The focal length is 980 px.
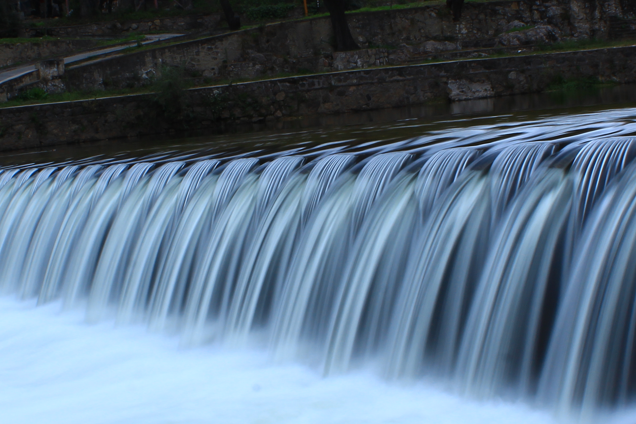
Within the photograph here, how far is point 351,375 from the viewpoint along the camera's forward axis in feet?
22.6

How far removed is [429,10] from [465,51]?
7997 mm

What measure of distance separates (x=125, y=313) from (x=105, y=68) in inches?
841

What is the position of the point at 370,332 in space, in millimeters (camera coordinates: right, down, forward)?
(371, 858, 7012)

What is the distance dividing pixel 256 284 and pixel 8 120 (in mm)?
15042

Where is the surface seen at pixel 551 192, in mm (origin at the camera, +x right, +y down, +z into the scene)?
(1567, -131, 6641)

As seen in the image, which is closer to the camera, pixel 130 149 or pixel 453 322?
pixel 453 322

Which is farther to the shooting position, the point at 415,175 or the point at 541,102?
the point at 541,102

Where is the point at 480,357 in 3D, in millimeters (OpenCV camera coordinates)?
(1024, 918, 6246)

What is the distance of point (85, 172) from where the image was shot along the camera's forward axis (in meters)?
11.8

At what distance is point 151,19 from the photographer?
1785 inches

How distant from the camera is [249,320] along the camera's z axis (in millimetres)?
7973

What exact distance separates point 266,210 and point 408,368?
2636 mm

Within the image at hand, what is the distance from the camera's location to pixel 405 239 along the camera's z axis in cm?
736

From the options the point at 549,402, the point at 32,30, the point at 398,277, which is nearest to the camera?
the point at 549,402

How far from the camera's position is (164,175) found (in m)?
10.5

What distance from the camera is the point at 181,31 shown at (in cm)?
4263

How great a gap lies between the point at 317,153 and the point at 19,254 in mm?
3784

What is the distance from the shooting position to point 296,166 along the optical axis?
9.08 m

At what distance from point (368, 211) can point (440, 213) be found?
0.76 m

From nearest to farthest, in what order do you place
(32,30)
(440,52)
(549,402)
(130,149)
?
1. (549,402)
2. (130,149)
3. (440,52)
4. (32,30)

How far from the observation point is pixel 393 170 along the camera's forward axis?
7993 millimetres

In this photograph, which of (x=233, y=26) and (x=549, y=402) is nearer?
(x=549, y=402)
